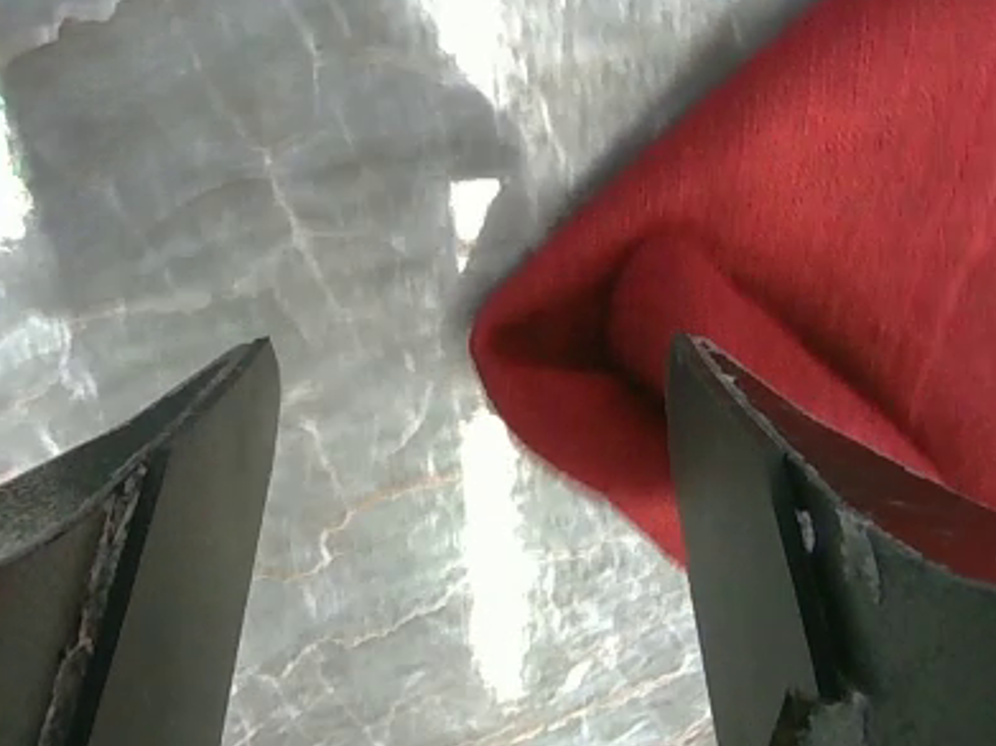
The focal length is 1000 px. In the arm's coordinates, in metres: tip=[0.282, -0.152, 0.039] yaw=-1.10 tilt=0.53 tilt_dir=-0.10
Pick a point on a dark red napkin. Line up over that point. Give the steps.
Dark red napkin: at (971, 212)
Spot straight below the gripper: (416, 272)
Error right in the picture ≈ 0.112 m
Error up in the picture ≈ 0.000 m
Picture right, in the arm's axes = (cos(yaw), sin(yaw)) = (cos(-1.10), sin(-1.10)) = (0.454, -0.891)
Picture up, in the arm's axes = (-sin(yaw), cos(yaw)) = (0.891, 0.454)
Move = error right * picture right + error up * picture up = 0.112 * (0.454, -0.891) + 0.000 * (0.891, 0.454) = (0.051, -0.100) m
New position = tip + move = (0.282, -0.152) + (0.051, -0.100) = (0.333, -0.252) m
Length of the move = sqrt(0.051^2 + (-0.100)^2) = 0.112 m
Lined up already (within 0.02 m)? 0.112 >= 0.02, so no
